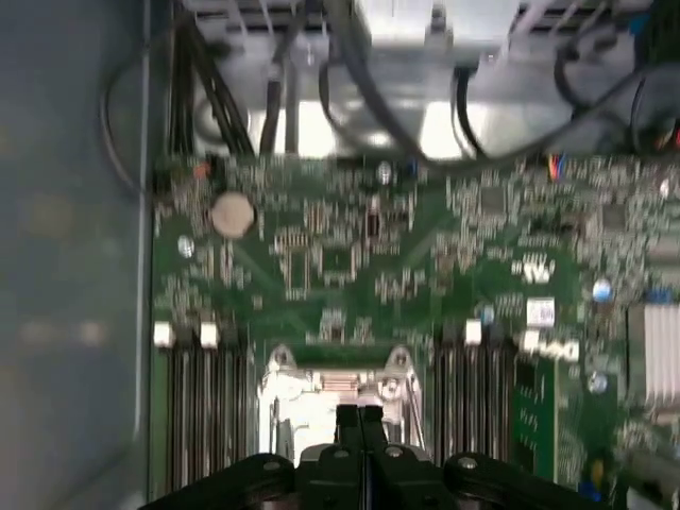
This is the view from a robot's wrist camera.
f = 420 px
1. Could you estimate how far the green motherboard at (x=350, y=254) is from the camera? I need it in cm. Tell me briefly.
In this image, the depth of the green motherboard at (x=350, y=254) is roughly 20.0 cm.
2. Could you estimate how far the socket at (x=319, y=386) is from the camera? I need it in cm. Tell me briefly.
In this image, the depth of the socket at (x=319, y=386) is roughly 19.2 cm.
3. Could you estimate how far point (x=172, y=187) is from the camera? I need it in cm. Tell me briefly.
In this image, the depth of point (x=172, y=187) is roughly 20.2 cm.
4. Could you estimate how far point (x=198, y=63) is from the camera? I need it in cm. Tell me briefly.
In this image, the depth of point (x=198, y=63) is roughly 21.2 cm.
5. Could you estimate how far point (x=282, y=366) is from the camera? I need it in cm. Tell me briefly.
In this image, the depth of point (x=282, y=366) is roughly 19.6 cm.
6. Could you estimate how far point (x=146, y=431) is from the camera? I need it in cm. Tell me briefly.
In this image, the depth of point (x=146, y=431) is roughly 19.5 cm.
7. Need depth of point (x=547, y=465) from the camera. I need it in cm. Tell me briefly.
Point (x=547, y=465) has a depth from the camera of 16.5 cm.
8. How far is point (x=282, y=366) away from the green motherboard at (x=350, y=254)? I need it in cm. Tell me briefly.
The distance separating point (x=282, y=366) and the green motherboard at (x=350, y=254) is roughly 6.1 cm.
